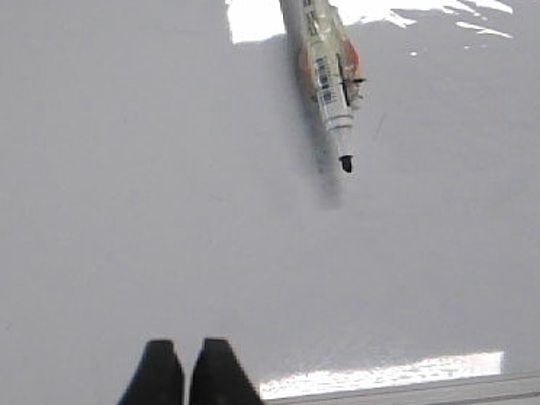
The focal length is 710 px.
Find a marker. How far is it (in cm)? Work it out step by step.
Pixel: (328, 63)
Opposite edges: (299, 52), (347, 36)
Size in the image = sqrt((347 - 299)^2 + (52 - 36)^2) = 51 px
Actual size: about 2.4 cm
Distance = focal length * actual size / size in the image = 710 * 2.4 / 51 = 33.4 cm
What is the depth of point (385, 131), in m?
0.35
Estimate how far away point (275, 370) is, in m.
0.32
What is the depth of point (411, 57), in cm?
36.8
